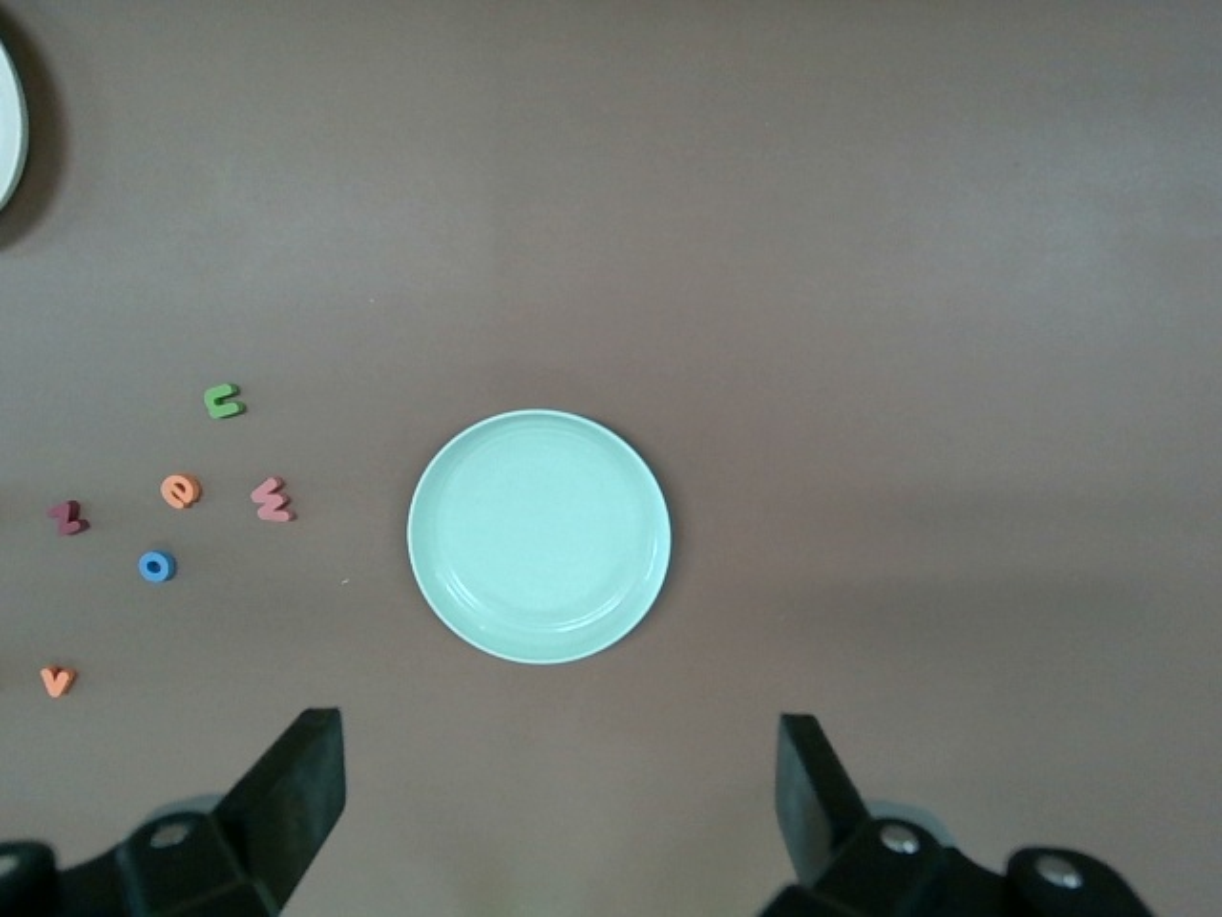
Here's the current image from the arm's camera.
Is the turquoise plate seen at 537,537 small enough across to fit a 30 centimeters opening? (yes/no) yes
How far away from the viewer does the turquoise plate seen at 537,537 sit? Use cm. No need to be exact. 58 centimeters or so.
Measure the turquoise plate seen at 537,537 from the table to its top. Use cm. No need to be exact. I'd say 2 centimeters.
